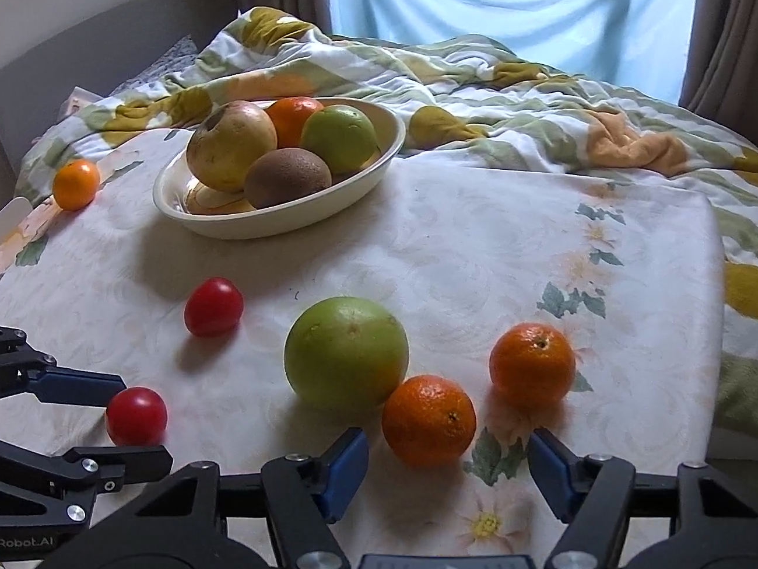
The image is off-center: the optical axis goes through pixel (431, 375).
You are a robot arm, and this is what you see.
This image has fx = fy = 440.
Operator: What would the coordinates of the orange mandarin be in the camera's reference frame (x right, y down, z forward), in cm?
Robot: (-0.6, 3.1, 15.1)
